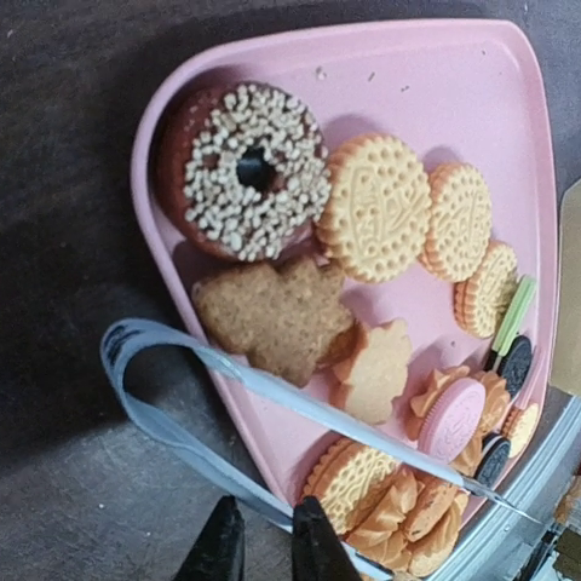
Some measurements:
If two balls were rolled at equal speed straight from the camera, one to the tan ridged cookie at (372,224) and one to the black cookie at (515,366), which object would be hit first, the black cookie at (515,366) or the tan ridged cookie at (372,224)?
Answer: the tan ridged cookie
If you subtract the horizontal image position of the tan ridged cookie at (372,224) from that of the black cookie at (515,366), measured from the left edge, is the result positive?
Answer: yes
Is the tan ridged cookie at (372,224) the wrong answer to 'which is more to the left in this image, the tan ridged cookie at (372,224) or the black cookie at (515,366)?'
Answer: no
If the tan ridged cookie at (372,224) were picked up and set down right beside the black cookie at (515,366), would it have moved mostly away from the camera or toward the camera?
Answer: away from the camera
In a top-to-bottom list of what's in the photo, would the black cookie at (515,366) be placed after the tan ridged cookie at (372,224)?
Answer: yes
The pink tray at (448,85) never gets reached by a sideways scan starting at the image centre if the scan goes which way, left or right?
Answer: left
